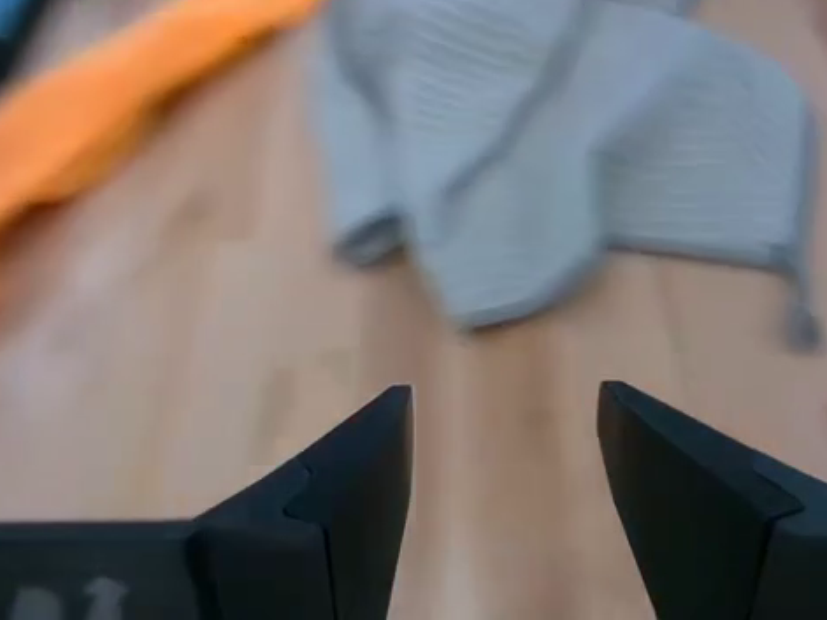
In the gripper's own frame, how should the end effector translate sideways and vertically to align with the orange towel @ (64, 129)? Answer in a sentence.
The gripper should go 0.249 m to the left and 0.042 m up.
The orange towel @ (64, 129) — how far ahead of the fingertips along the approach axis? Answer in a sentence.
Counting only the direction the gripper points, the orange towel is ahead of the jaw tips by 0.267 m.
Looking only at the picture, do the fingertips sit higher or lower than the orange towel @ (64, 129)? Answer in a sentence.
In the picture, the fingertips appear lower than the orange towel @ (64, 129).
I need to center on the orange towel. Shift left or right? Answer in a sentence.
With the gripper as reference, the orange towel sits to the left.
